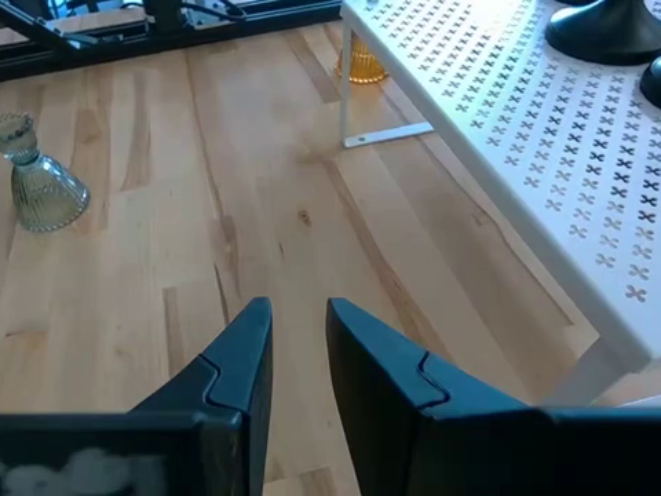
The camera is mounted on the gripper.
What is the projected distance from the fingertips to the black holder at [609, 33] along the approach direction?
The black holder at [609, 33] is 19.9 centimetres ahead.
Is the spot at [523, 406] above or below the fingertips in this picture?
The spot at [523, 406] appears below the fingertips in the picture.
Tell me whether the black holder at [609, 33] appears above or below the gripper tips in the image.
The black holder at [609, 33] appears above the gripper tips in the image.
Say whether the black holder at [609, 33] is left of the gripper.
Nope.
